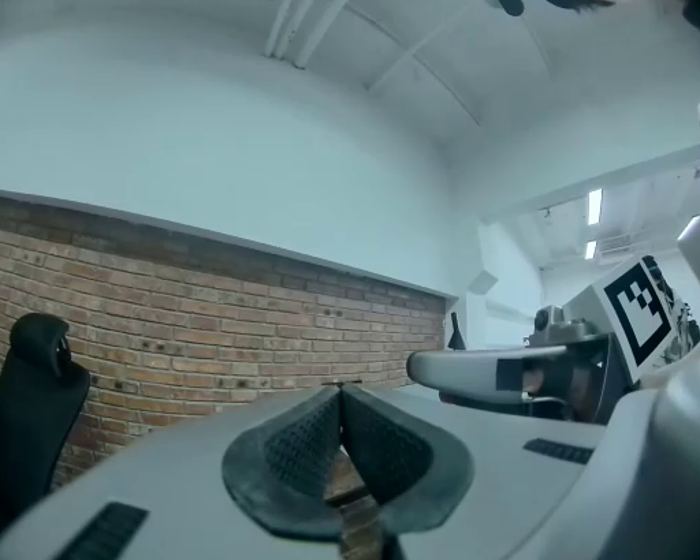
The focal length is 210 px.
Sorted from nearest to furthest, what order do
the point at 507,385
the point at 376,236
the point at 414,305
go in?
the point at 507,385
the point at 376,236
the point at 414,305

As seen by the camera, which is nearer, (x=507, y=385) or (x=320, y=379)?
(x=507, y=385)

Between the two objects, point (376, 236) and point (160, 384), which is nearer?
point (160, 384)

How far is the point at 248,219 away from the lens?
2.459 ft

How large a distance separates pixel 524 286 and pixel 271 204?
421.5cm

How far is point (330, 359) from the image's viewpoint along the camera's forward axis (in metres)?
1.006

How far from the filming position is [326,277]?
1075 millimetres

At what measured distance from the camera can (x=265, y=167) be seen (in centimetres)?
82.0

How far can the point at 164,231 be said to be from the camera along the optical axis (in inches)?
25.86

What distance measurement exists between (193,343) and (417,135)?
2356 mm

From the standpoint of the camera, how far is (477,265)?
152.6cm

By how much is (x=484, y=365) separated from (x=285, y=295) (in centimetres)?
90.7

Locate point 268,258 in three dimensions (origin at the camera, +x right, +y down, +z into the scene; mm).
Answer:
(-377, -100, 911)

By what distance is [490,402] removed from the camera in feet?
0.341

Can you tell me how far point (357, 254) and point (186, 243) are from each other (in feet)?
2.585

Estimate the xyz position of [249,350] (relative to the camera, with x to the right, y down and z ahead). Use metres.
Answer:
(-0.426, 0.301, 0.792)

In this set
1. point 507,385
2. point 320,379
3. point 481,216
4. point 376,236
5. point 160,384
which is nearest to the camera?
point 507,385

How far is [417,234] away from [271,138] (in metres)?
1.066

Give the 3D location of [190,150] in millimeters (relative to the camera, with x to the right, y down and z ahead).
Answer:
(-644, -539, 630)

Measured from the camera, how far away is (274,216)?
814 millimetres

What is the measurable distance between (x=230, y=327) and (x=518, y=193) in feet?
7.183

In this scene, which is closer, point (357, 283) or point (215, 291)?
point (215, 291)

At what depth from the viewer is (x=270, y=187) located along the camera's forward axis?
820 millimetres
